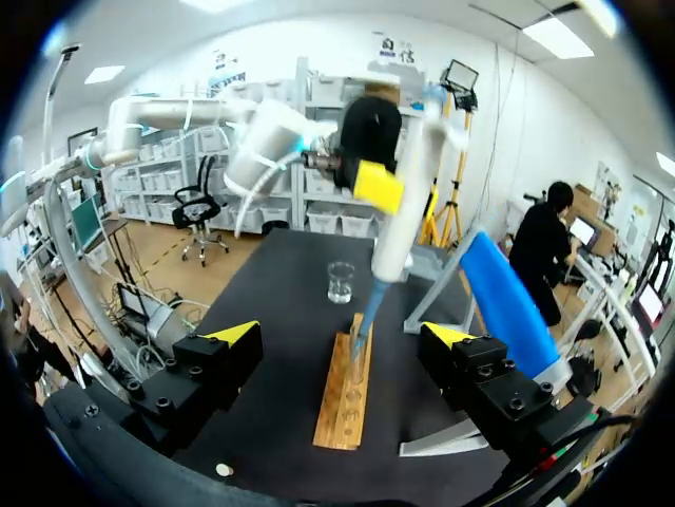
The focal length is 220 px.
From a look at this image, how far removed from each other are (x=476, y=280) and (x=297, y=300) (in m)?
0.41

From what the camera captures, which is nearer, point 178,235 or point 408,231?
point 408,231

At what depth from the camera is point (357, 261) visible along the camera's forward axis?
2.321 feet

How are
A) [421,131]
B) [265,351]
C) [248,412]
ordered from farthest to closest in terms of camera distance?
[265,351], [248,412], [421,131]

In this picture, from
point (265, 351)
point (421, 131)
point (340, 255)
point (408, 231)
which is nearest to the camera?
point (421, 131)

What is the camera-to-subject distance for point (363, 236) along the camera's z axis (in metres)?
2.09

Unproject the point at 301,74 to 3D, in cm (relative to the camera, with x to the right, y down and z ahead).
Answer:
(-34.0, -143.3, 142.8)

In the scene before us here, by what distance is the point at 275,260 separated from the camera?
68.2 centimetres

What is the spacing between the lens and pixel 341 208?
7.312 ft

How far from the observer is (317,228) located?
215.4cm

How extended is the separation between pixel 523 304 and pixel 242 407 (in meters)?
0.45

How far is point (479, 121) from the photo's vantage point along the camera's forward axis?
180.2 centimetres

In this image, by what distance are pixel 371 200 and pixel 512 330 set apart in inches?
8.05

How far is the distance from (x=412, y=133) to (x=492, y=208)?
2.79 m

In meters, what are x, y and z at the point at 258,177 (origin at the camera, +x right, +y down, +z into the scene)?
(-0.137, -0.113, 0.338)

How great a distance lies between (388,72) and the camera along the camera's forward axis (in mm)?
1720

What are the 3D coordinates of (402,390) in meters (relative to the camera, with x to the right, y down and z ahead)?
(0.113, 0.267, 0.342)

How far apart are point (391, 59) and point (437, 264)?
7.263ft

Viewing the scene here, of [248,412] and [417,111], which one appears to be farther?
[417,111]

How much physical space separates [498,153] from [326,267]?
2.50m

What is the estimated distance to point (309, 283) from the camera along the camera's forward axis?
600mm

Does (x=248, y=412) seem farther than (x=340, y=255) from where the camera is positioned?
No

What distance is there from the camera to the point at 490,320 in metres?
0.22
